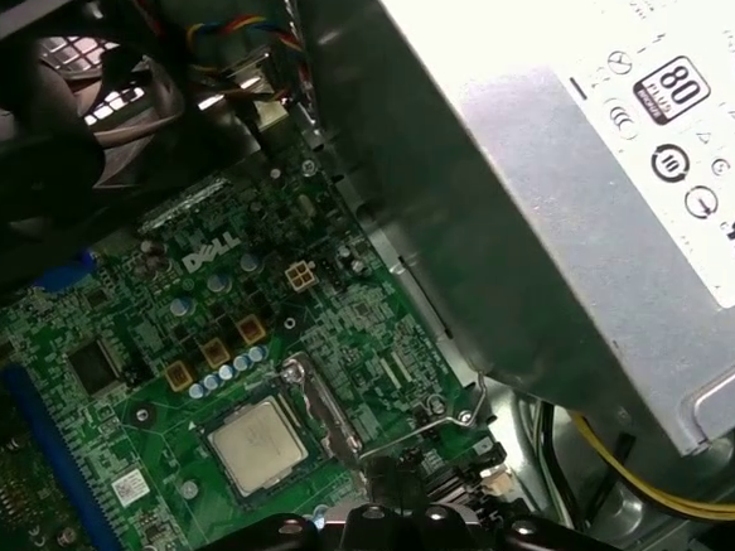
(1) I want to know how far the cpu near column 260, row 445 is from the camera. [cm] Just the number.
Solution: 21
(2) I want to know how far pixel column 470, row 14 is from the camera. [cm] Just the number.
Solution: 9
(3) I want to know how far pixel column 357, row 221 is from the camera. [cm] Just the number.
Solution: 23
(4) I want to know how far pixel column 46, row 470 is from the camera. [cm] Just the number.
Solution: 20
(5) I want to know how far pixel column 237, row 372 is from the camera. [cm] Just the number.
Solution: 22
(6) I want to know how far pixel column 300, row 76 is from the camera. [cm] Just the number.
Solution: 17
